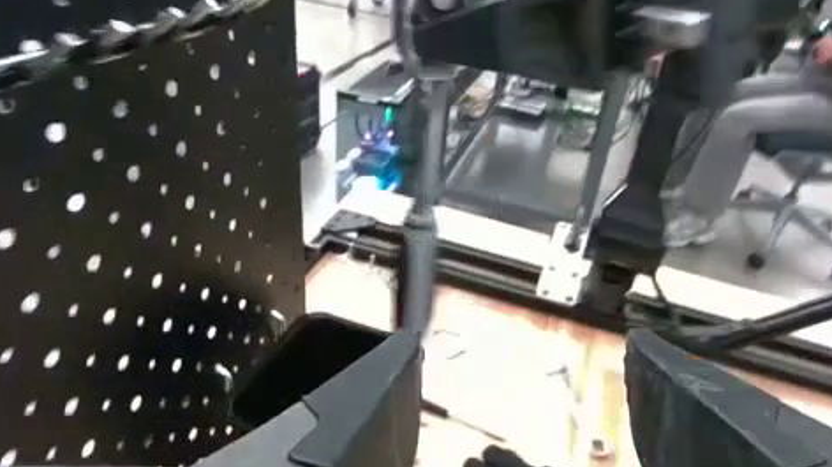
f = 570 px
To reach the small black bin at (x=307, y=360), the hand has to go left.
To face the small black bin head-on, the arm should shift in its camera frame down.
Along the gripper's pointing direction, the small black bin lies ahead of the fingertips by 207 mm.
